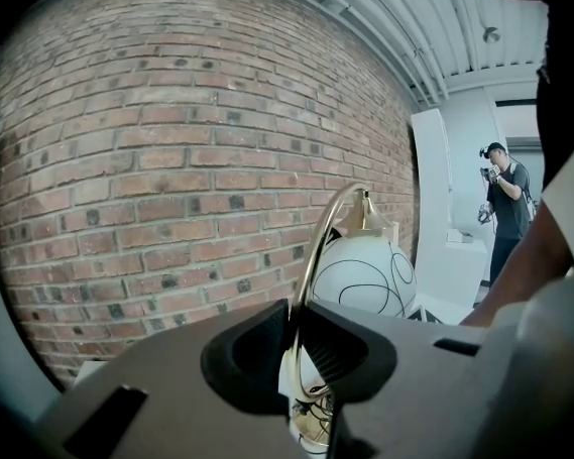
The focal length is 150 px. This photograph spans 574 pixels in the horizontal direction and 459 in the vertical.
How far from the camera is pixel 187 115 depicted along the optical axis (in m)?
0.284

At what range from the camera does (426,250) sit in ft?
3.416

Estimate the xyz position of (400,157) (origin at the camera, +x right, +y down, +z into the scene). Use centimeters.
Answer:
(83.9, -52.9, 89.8)

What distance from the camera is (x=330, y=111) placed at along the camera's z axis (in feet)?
1.672

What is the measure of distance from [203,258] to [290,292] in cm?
29.9

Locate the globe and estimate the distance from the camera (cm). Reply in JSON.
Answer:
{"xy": [364, 274], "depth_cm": 12.3}

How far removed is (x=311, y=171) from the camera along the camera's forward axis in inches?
19.34

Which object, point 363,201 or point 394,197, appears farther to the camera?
point 394,197

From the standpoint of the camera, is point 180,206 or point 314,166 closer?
point 180,206

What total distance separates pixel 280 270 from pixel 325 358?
0.398m

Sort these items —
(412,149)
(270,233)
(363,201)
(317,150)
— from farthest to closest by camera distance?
1. (412,149)
2. (317,150)
3. (270,233)
4. (363,201)

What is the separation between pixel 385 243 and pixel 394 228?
0.842 feet

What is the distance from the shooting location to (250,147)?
381 mm

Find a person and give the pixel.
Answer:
(505, 203)

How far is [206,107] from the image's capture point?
0.303 m

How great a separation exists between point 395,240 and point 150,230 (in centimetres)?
60.1

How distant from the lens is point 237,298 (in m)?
0.406

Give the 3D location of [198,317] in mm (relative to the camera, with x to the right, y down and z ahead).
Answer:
(-243, 241, 351)

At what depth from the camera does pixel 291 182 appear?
45.6 centimetres
